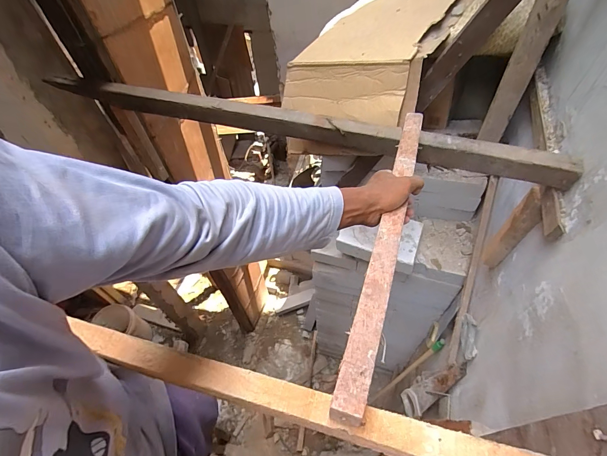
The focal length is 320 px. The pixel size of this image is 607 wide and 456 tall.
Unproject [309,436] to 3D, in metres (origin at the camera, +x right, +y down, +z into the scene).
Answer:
(0.039, 1.383, 2.128)

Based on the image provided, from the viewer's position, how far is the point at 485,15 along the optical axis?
0.79m

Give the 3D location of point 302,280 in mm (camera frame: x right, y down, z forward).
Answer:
(-6, 457, 2772)

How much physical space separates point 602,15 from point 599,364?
2.333 ft

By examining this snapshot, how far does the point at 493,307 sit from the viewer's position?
0.88m

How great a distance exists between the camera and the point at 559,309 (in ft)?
1.95

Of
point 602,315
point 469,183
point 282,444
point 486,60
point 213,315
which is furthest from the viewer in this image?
point 213,315

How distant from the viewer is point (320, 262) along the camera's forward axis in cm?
143.1

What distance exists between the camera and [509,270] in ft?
2.71

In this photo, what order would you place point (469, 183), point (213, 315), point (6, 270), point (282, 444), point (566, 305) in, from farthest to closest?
1. point (213, 315)
2. point (282, 444)
3. point (469, 183)
4. point (566, 305)
5. point (6, 270)

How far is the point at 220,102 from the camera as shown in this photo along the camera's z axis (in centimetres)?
81.7

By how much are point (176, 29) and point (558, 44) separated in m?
1.12

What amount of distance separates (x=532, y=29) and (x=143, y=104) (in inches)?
39.52

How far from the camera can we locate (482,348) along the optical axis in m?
0.90

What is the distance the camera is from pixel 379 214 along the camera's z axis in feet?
1.59

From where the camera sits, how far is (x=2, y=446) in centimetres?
16.1

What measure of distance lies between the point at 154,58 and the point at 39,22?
1.477ft

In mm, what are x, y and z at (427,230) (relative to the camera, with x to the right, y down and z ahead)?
(495, 10, 1281)

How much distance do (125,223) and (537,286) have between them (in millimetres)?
783

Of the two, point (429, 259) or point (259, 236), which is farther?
point (429, 259)

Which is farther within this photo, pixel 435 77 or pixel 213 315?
pixel 213 315

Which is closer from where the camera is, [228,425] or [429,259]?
[429,259]

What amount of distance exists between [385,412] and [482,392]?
0.67m
